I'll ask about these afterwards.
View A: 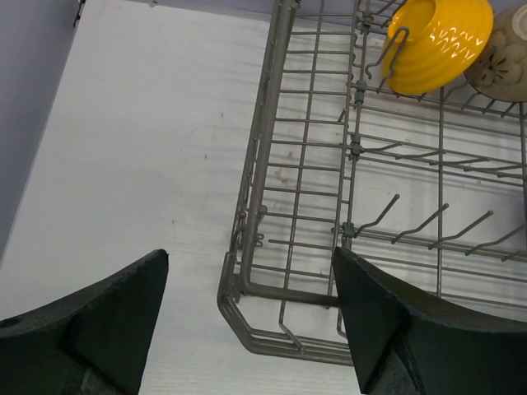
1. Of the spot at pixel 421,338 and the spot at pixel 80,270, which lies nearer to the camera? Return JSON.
{"result": "spot at pixel 421,338"}
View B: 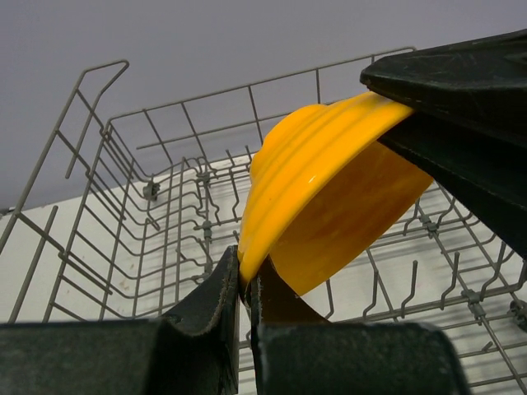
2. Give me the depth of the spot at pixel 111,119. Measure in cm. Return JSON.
{"result_cm": 51.4}
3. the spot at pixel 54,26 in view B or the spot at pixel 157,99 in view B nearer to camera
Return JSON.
{"result": "spot at pixel 54,26 in view B"}
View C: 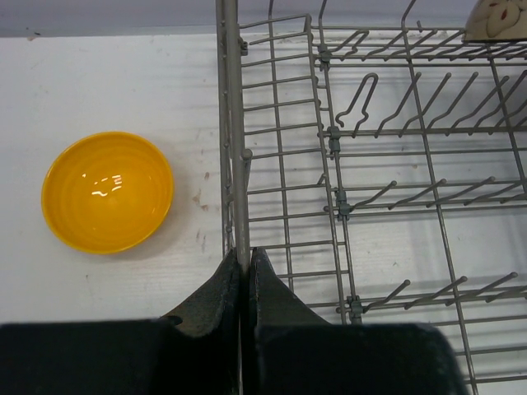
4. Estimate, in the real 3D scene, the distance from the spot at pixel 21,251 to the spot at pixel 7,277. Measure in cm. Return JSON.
{"result_cm": 2.8}
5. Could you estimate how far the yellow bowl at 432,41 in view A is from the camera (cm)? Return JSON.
{"result_cm": 32.4}
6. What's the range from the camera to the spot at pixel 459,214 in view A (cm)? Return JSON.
{"result_cm": 40.8}
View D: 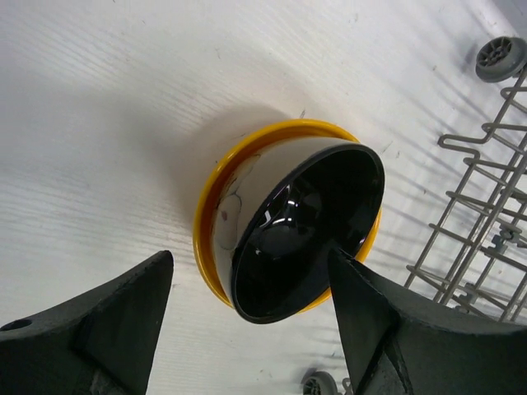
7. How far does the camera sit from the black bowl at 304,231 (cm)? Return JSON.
{"result_cm": 22.0}
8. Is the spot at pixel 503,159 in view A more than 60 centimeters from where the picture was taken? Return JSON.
{"result": false}
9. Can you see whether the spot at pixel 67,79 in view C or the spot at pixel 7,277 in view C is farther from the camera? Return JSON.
{"result": "spot at pixel 67,79 in view C"}
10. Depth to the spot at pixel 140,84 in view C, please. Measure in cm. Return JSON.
{"result_cm": 39.4}
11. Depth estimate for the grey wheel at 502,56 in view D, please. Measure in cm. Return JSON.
{"result_cm": 25.1}
